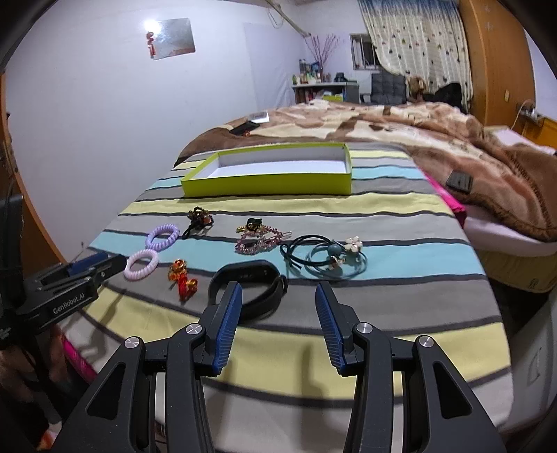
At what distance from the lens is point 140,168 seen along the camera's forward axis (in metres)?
1.31

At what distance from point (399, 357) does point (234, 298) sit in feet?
0.27

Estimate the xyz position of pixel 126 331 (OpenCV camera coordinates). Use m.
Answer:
(-0.145, 0.094, 0.153)

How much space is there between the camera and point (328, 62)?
6.922 ft

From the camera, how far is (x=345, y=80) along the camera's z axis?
2018 mm

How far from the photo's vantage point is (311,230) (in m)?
0.24

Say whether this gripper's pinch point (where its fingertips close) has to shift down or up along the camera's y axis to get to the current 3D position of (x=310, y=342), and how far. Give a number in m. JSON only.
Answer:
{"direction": "down", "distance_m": 0.039}

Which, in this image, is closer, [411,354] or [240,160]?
[411,354]

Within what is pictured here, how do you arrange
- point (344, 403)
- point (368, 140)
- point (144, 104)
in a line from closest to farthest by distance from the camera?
point (344, 403) < point (368, 140) < point (144, 104)

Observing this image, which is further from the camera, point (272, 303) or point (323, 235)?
point (323, 235)

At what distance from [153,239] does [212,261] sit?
4.87 inches

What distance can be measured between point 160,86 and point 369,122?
1.49m

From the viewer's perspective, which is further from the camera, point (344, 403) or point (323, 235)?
point (323, 235)

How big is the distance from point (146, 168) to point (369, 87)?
2.62m

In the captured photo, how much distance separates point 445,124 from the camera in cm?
77.2

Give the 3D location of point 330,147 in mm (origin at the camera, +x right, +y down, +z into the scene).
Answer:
(104, -170, 387)

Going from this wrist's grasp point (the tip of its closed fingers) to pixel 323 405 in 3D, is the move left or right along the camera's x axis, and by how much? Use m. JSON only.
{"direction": "right", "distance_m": 0.027}

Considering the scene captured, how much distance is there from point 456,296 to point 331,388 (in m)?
0.13

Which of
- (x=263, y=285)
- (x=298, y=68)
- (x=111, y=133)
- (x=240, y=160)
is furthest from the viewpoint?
(x=298, y=68)

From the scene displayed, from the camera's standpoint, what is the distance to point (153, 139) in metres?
1.31

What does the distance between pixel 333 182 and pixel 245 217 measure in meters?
0.13

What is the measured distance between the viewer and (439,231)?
0.20 metres

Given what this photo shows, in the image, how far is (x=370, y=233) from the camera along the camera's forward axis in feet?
0.71

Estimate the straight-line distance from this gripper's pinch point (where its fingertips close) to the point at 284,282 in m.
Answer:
0.05

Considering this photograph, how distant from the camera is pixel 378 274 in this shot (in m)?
0.17

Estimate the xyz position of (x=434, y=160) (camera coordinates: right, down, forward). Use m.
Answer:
(0.507, -0.238, 0.522)

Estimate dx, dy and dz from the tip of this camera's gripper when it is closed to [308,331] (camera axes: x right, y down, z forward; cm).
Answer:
(2.2, 3.4, 1.3)
